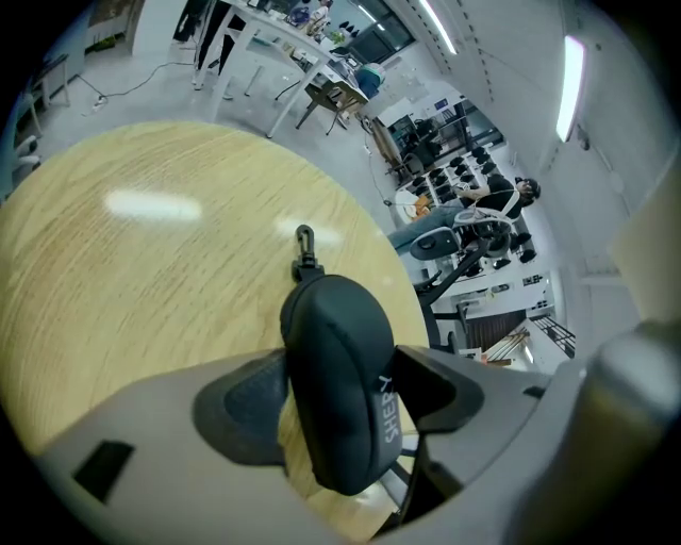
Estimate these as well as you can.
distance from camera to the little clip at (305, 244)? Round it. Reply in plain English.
The depth of the little clip at (305, 244) is 13 cm.

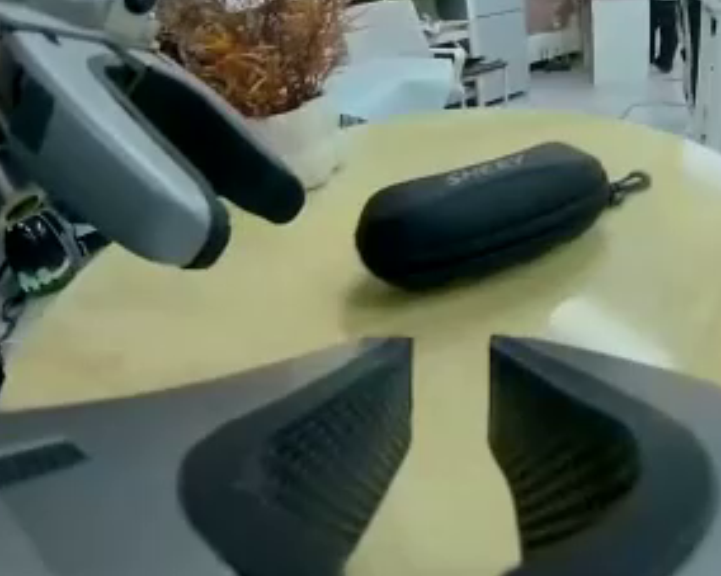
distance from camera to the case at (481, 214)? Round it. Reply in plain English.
The depth of the case at (481, 214) is 20 cm.

